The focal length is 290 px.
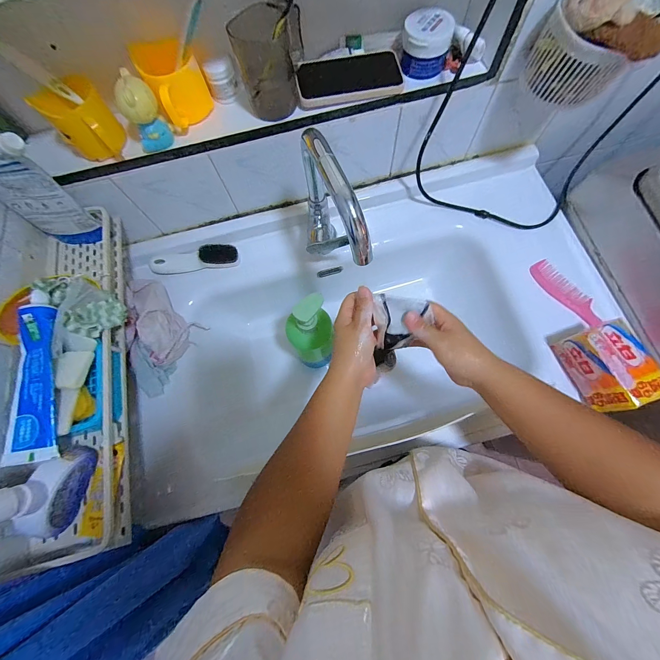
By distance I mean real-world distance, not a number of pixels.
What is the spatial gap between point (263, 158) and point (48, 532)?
1.877ft

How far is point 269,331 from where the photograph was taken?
25.87 inches

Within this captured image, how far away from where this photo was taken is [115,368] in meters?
0.404

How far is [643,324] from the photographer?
46.8cm

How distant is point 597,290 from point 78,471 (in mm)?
815

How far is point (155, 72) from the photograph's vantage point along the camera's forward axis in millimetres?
404

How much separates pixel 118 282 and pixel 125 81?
26.7 centimetres

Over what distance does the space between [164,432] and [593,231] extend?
0.815m

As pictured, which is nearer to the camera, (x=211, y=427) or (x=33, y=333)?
(x=33, y=333)

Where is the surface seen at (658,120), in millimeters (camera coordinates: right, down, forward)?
(654, -417, 579)

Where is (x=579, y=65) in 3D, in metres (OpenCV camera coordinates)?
(0.304, -0.323, 0.354)

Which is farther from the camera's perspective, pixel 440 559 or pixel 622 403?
pixel 622 403

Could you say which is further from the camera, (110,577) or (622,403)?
(622,403)

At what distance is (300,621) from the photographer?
0.593 ft

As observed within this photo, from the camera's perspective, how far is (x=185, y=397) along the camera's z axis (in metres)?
0.519

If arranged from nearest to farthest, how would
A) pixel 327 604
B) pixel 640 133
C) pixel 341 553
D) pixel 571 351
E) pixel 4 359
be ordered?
pixel 327 604 < pixel 341 553 < pixel 4 359 < pixel 571 351 < pixel 640 133

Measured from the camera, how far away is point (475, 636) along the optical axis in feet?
0.492

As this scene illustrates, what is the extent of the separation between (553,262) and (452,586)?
551 millimetres

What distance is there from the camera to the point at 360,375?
1.079 feet

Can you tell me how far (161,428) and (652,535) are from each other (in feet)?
1.891

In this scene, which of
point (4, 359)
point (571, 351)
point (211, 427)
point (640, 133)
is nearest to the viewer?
point (4, 359)

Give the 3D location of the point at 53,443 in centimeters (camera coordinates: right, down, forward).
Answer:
(-32.6, 13.4, 34.2)

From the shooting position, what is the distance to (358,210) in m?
0.306
